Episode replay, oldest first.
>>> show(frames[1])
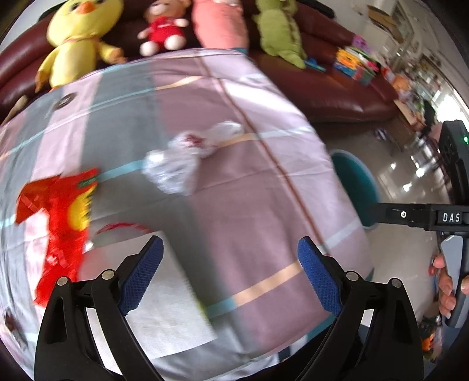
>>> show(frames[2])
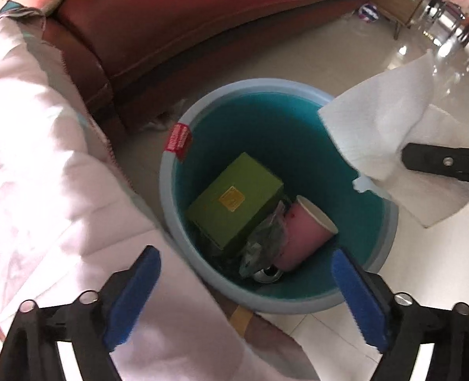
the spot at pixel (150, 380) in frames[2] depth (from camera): 86 millimeters.
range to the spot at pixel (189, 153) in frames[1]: 222 millimeters.
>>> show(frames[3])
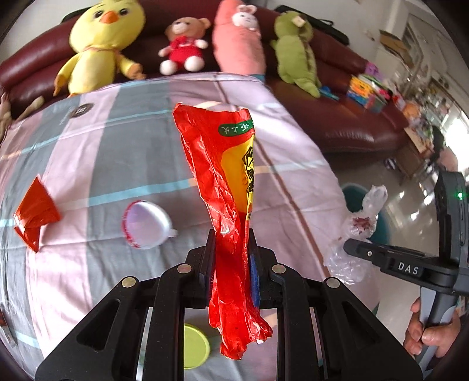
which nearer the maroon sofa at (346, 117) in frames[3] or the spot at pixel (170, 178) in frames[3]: The spot at pixel (170, 178) in frames[3].
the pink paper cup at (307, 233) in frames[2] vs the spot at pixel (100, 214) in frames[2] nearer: The spot at pixel (100, 214) in frames[2].
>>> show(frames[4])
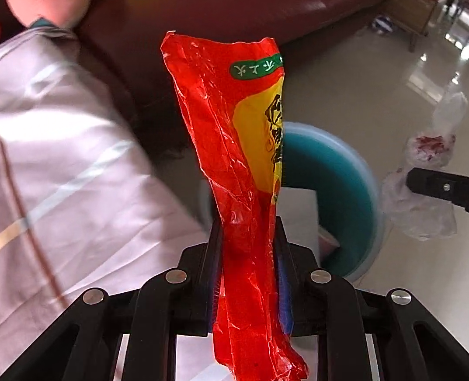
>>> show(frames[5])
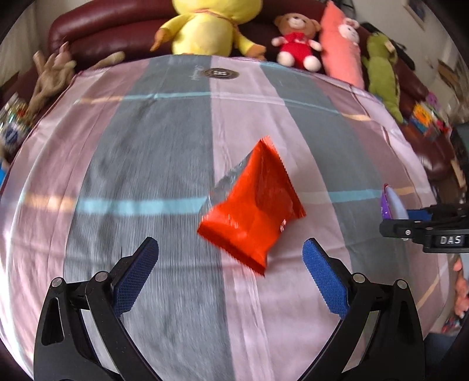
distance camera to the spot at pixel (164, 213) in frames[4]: 221 millimeters.
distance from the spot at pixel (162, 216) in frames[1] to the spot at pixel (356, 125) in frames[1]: 1278 millimeters.
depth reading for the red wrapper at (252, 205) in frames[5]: 119 millimeters.
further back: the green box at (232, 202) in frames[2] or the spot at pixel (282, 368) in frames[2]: The green box at (232, 202) in frames[2].
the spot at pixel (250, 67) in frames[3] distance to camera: 625 millimeters.
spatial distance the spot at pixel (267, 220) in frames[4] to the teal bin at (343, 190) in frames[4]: 315 millimeters.
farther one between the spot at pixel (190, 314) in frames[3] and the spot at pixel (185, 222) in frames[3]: The spot at pixel (185, 222) in frames[3].
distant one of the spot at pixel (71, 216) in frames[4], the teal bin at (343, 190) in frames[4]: The teal bin at (343, 190) in frames[4].
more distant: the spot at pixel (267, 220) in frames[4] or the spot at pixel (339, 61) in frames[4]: The spot at pixel (339, 61) in frames[4].
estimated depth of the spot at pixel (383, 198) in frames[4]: 181 millimeters.
